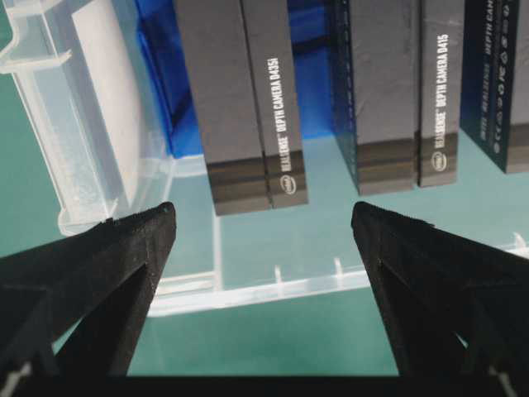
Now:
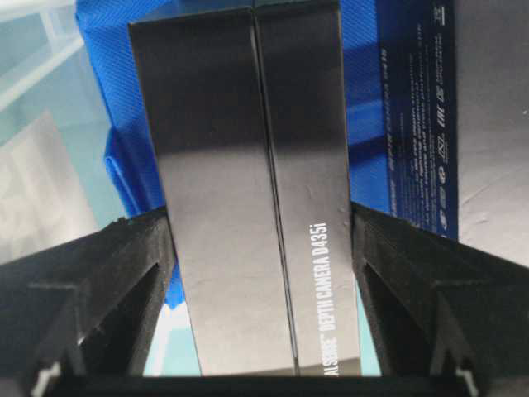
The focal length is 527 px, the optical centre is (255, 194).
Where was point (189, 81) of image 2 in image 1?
out of view
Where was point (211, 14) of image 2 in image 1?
out of view
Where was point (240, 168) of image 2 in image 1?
[220, 32]
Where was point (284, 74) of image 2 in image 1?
out of view
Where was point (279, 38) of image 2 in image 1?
out of view
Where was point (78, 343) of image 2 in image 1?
on the gripper
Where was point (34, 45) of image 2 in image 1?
out of view
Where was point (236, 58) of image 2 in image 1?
out of view
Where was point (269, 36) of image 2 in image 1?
out of view
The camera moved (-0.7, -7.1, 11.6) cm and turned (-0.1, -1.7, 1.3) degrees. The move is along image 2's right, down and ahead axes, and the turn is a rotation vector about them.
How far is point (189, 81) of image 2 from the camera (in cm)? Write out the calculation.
Same point in image 1: out of view, so can't triangulate
Estimated depth: about 12.3 cm
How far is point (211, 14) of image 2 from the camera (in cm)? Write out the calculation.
Same point in image 1: out of view, so can't triangulate
Estimated depth: about 11.7 cm
